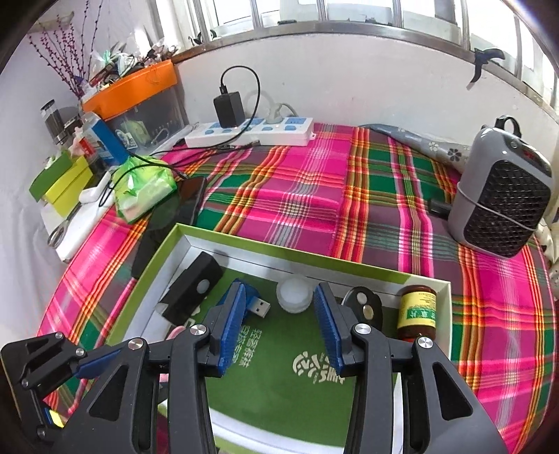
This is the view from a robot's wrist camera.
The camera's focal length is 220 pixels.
- the translucent white round cap seen at 293,292 aperture needed (centimetres): 2.7
- depth of the translucent white round cap seen at 293,292 (centimetres): 15.2
- straight-line distance the translucent white round cap seen at 293,292 to the brown bottle seen at 418,305 (centimetres): 9.2
